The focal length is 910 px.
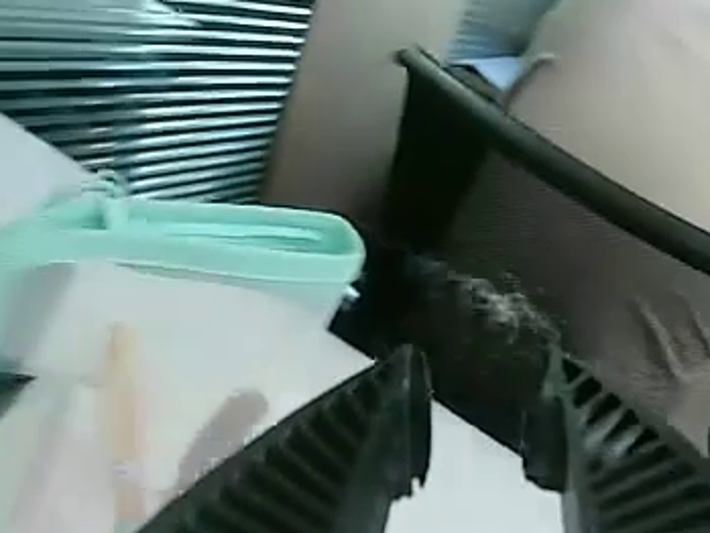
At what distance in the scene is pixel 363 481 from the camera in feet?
0.359

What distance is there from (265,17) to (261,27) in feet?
0.067

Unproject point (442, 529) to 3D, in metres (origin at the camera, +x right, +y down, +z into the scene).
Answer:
(0.050, 0.151, 0.530)

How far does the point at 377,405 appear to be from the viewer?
4.79 inches

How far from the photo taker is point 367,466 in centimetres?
11.2

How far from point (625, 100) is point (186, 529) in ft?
2.703

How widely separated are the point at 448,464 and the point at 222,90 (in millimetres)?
816

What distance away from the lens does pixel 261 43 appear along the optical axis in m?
1.289

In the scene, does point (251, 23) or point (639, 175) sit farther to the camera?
point (251, 23)

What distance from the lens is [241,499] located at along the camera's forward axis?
0.102 metres

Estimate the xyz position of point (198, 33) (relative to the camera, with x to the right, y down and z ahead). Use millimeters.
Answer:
(-194, -293, 1183)

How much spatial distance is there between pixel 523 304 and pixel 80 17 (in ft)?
1.868

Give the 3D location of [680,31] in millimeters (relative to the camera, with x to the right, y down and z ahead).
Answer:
(311, -227, 843)

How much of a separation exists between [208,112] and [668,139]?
0.662 meters

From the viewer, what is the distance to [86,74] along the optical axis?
1.076m

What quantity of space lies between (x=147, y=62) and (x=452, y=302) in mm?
510

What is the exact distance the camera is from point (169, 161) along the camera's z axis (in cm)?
125.4

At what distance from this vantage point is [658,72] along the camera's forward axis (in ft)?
2.764

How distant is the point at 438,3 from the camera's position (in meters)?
1.482
